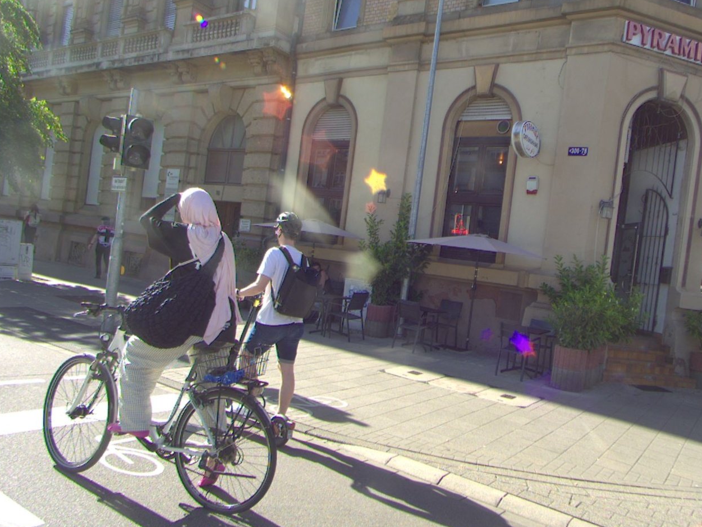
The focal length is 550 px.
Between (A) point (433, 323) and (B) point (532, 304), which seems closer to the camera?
(B) point (532, 304)

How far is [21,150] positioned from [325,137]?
840 centimetres

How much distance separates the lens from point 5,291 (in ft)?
41.0

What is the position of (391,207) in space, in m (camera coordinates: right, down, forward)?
(0.90, -1.16, 12.04)

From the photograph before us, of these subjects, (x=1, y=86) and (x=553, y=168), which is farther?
(x=1, y=86)

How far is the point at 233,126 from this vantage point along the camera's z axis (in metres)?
16.2

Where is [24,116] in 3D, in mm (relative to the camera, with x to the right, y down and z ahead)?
(-8587, -3767, 16178)

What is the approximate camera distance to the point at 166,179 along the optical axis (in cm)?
1723

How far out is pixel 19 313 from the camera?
10.1 metres

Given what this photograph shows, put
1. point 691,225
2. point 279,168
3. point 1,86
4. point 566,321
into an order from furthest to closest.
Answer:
1. point 1,86
2. point 279,168
3. point 691,225
4. point 566,321

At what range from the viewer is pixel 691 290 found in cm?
968

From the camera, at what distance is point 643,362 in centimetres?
934

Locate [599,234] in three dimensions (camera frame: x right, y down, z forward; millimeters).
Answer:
(4390, -501, 9310)

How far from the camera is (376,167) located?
12.5m

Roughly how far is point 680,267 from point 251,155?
34.8 feet

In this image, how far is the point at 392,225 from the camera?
12016mm

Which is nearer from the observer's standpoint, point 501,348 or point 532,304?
point 501,348

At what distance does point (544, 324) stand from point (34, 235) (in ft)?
61.0

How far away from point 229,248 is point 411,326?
6778mm

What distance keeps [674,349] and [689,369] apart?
464mm

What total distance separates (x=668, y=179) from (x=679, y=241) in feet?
4.27

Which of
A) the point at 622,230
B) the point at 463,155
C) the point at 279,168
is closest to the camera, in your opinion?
the point at 622,230

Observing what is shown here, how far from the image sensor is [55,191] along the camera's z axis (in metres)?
21.4
